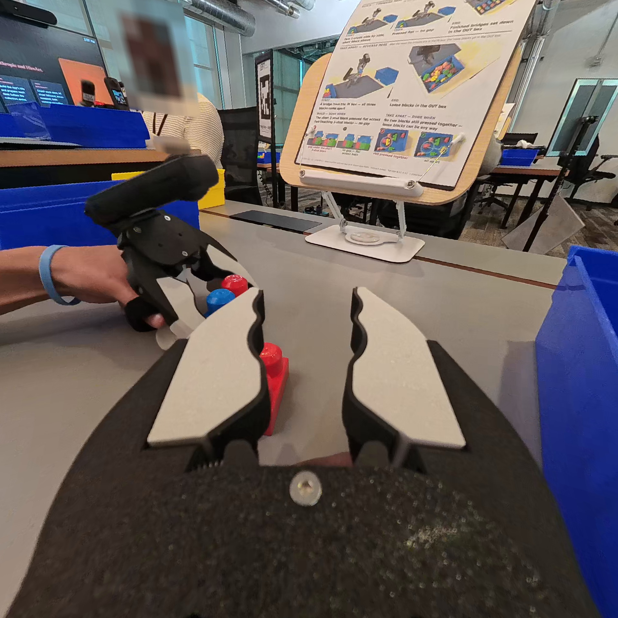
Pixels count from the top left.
the spot at pixel x=565, y=39 distance to camera = 154.0 inches
the spot at pixel x=57, y=49 camera distance = 107.6 inches
the spot at pixel x=204, y=146 depth value = 44.7 inches
the spot at pixel x=548, y=227 z-depth = 71.5 inches
farther target (the spot at pixel x=148, y=178, the spot at pixel x=424, y=347) = the spot at pixel x=148, y=178
range to the spot at pixel x=166, y=174 = 7.6 inches
distance between the spot at pixel x=424, y=347 and the spot at pixel x=148, y=178 = 8.9 inches
